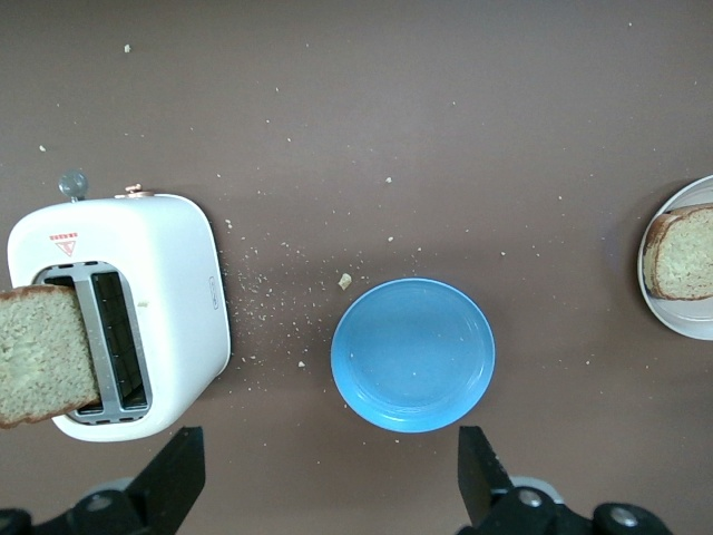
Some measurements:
Question: Getting the bread slice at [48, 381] to the blue plate at [412, 344] means moving it which way on screen, right or left?
Answer: right

Question: The blue plate at [412, 344] is where the toaster has to end up. Which way does it move, left or right?
Answer: right

Question: compared to the blue plate at [412, 344], is the bread slice closer to or farther from the camera?
Answer: closer

